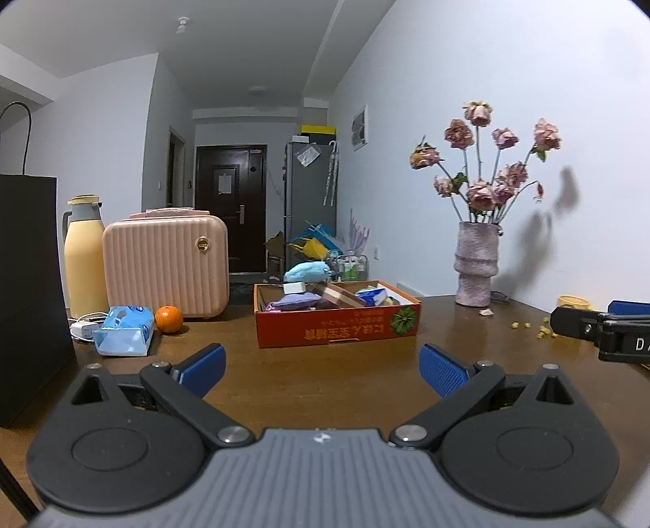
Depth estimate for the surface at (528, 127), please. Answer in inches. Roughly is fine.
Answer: 29 in.
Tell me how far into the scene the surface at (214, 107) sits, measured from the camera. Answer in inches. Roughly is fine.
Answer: 161 in.
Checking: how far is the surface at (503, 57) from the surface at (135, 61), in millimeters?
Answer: 3256 mm.
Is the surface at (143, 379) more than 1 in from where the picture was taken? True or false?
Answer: True.
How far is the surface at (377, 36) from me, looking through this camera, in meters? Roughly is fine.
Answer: 1.85 m.
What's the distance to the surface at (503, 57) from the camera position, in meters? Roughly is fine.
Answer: 0.75 m.
